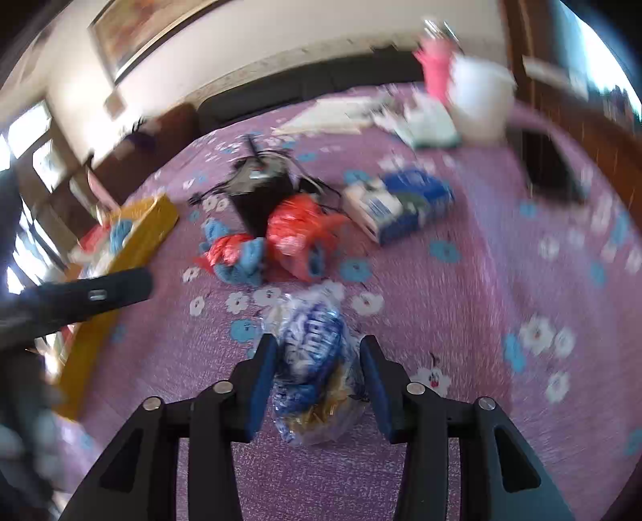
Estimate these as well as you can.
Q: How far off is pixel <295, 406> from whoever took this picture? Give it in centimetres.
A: That's 9.0 centimetres.
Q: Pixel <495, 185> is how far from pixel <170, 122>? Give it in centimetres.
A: 189.9 centimetres
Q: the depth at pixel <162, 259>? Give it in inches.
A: I'd say 9.7 inches.
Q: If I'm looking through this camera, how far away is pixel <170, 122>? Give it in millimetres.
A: About 1256 millimetres.
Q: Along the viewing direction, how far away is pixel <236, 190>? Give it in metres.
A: 0.180 metres from the camera.
